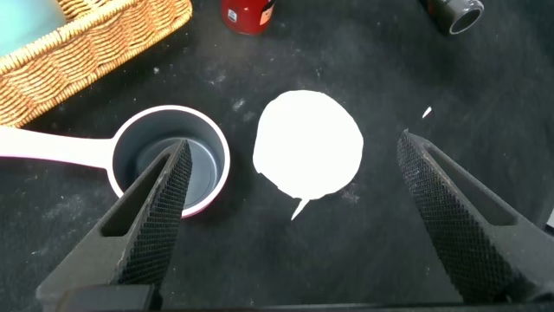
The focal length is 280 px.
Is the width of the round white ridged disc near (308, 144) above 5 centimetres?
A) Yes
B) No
A) Yes
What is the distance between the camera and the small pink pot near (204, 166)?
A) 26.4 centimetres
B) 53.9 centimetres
A) 26.4 centimetres
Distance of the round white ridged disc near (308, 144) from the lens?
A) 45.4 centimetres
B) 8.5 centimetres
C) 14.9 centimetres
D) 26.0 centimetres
D) 26.0 centimetres
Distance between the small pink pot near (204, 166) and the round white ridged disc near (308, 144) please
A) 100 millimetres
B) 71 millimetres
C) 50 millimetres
A) 100 millimetres
